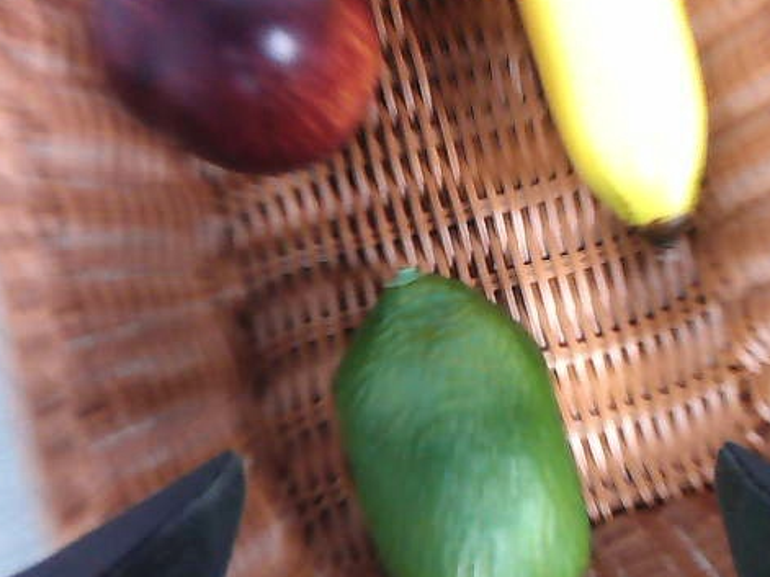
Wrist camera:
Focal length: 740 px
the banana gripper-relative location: right by 2.9 cm, then up by 6.3 cm, then forward by 8.8 cm
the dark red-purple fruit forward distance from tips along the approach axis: 6.4 cm
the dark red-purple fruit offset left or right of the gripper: left by 5.4 cm
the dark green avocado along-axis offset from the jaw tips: 2.9 cm
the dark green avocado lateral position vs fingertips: left by 0.5 cm
